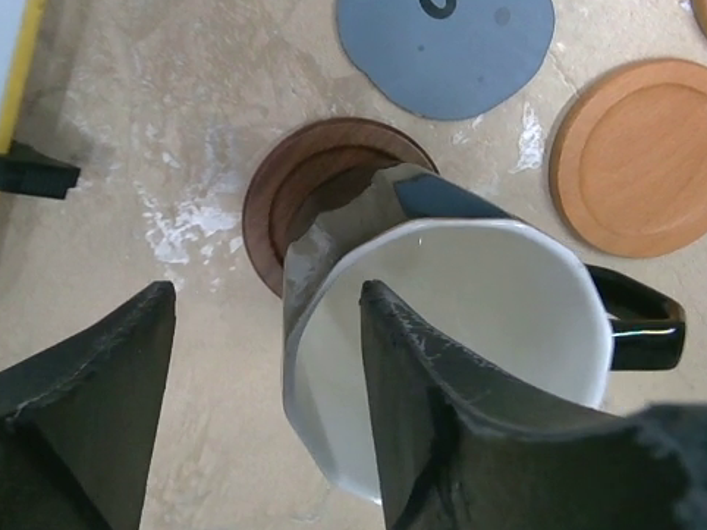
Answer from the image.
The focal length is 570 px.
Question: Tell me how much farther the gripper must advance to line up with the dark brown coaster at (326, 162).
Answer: 9.3 cm

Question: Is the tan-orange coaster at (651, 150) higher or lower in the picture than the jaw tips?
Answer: higher

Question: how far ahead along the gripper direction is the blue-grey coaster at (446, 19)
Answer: 13.0 cm

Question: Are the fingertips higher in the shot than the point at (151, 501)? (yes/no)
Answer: yes

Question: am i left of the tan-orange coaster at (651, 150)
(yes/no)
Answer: yes

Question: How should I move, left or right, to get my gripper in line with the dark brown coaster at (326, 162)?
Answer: right

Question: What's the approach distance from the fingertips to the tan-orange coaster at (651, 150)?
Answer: 10.2 cm

